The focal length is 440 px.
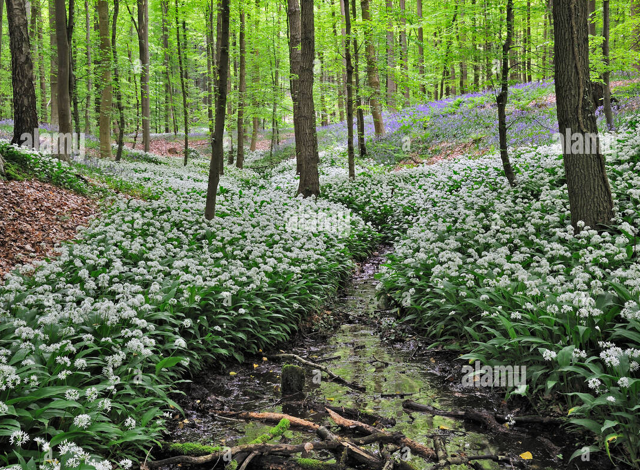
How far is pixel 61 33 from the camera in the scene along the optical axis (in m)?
13.3

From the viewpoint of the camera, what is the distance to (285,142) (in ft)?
128

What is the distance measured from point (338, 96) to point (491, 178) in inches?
349

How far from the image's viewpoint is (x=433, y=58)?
21.4m

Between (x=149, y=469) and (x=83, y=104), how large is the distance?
3552cm

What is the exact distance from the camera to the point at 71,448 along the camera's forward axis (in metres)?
2.82

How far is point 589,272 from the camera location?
5.65 metres

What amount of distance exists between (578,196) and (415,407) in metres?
5.09

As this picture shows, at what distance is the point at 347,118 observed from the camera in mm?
17328

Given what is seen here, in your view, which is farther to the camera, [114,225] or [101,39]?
[101,39]

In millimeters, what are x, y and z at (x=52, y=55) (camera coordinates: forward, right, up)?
(21790, -13211, 8857)

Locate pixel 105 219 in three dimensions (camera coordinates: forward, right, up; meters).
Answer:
(9.30, -4.59, 0.33)

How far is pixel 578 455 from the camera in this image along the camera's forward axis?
12.1ft

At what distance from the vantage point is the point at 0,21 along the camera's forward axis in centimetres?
953

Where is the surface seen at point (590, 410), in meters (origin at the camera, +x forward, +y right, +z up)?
(3.93, 2.46, -1.60)

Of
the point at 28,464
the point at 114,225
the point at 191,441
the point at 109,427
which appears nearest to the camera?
the point at 28,464

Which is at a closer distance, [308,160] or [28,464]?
[28,464]

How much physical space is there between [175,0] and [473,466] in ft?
75.3

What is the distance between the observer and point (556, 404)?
438 cm

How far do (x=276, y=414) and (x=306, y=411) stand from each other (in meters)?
0.35

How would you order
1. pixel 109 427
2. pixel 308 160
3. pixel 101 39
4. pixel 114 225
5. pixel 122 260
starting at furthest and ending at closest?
pixel 101 39 > pixel 308 160 > pixel 114 225 > pixel 122 260 > pixel 109 427

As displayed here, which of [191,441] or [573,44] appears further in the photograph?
[573,44]

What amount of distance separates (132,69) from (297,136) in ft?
47.8
